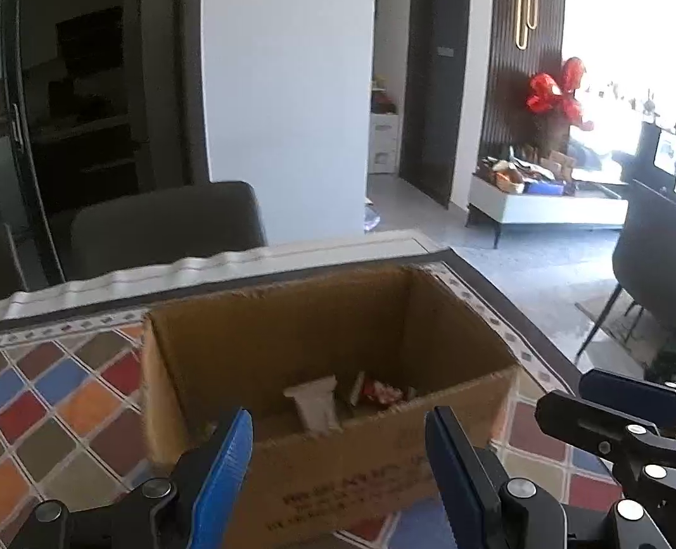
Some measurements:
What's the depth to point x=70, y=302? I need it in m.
About 0.533 metres from the camera.
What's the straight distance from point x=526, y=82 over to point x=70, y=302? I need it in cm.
Looks like 274.4 centimetres.
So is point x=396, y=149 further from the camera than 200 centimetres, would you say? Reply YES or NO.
YES
